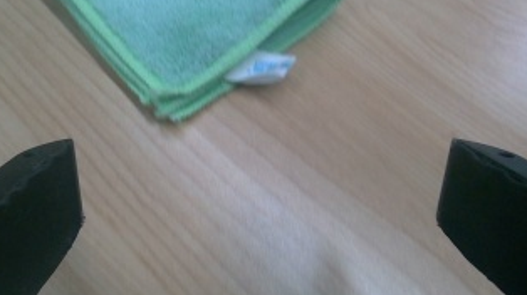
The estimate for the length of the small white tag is three centimetres.
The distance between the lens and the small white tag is seventeen centimetres.
